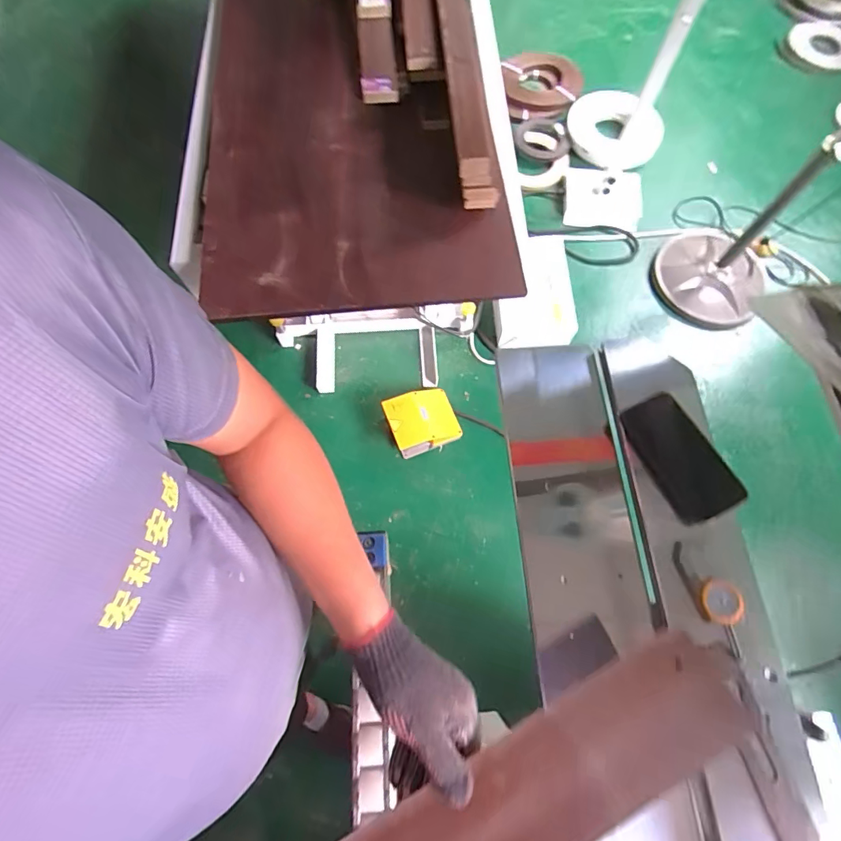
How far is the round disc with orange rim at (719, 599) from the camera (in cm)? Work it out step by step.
Edges: (722, 580), (722, 626)
Actual size ~ 4.9 cm
Size in pixels = 626 - 580 = 46 px
Focal length ~ 460 px
Distance from the camera = focal length * actual size / size in pixels = 460 * 4.9 / 46 = 49.0 cm
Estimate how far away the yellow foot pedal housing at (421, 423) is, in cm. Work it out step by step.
Edges: (390, 431), (452, 409)
Actual size ~ 21.5 cm
Size in pixels = sqrt((452 - 390)**2 + (431 - 409)**2) = 66 px
Distance from the camera = focal length * actual size / size in pixels = 460 * 21.5 / 66 = 149.8 cm
